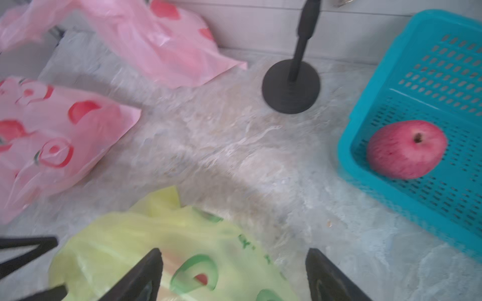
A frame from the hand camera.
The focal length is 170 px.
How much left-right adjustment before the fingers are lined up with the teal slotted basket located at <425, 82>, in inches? right: 12.6 in
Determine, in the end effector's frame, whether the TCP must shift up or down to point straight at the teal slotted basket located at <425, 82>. up
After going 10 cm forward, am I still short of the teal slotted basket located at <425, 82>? yes
